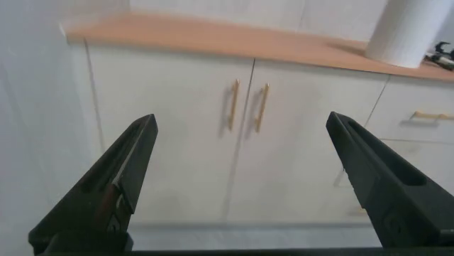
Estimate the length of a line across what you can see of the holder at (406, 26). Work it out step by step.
Real size ≈ 15.3 cm
Edges: (381, 15), (433, 39)
Apparent size = √((433 - 381)² + (39 - 15)²) = 57 px
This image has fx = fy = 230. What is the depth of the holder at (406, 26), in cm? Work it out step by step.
Depth = focal length · real size / apparent size = 230 · 15.3 / 57 = 61.7 cm
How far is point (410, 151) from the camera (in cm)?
85.4
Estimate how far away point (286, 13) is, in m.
1.09
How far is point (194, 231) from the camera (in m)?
1.00
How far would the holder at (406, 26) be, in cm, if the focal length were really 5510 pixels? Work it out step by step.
Depth = focal length · real size / apparent size = 5510 · 15.3 / 57 = 1479.0 cm
